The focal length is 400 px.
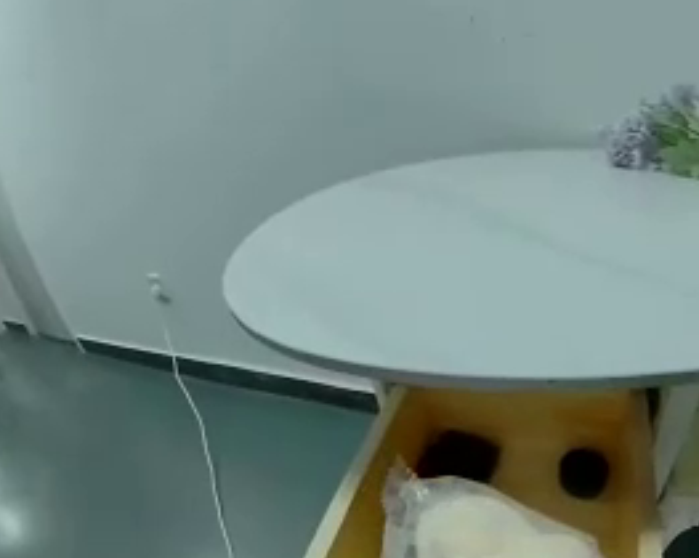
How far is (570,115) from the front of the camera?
22.92 inches

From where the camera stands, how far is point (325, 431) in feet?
4.009

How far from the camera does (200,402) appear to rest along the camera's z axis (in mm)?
1557

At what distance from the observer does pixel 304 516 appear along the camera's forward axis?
97.7 centimetres

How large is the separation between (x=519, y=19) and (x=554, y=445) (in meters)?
0.638

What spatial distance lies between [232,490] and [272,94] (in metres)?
1.030

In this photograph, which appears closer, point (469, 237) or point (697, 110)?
point (469, 237)

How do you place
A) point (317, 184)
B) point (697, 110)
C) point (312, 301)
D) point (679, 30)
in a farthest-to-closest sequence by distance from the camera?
point (317, 184)
point (679, 30)
point (697, 110)
point (312, 301)

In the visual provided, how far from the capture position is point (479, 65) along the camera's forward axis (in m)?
0.638

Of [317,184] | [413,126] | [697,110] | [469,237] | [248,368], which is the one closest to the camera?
[469,237]

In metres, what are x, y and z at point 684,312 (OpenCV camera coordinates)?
(0.158, 0.008, 0.148)

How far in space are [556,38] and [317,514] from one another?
45.56 inches

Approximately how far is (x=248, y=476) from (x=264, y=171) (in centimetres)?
83.8

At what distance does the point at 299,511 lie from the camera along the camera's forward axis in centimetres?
99.5

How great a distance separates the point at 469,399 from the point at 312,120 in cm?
70.1

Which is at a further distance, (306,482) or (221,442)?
(221,442)

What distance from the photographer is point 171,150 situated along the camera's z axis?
115.0 centimetres

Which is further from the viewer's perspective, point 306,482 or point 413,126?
point 306,482

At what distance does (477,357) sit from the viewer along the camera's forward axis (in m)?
0.159

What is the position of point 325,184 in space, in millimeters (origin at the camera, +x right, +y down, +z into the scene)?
(-54, -202, 916)

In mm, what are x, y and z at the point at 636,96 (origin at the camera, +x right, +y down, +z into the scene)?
(408, -313, 509)

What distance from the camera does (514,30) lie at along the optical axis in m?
0.585

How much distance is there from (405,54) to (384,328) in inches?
26.11
